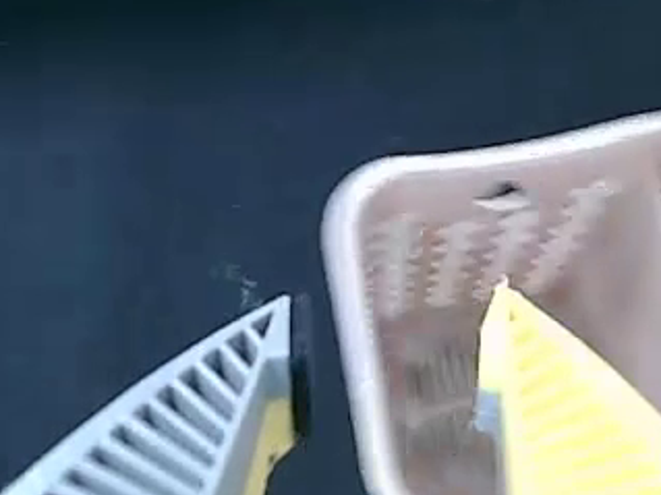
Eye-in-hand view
> Is pixel x=568, y=249 farther from the camera than pixel x=657, y=56, or is it the other way around?
pixel x=657, y=56
> How far away does pixel x=270, y=220 sit from the point where this was shot? Use millimetres. Roughly is fine. Just the number.
365
> distance from camera to pixel x=475, y=469? Use millimetres. Roughly is fine. Just the number.
332
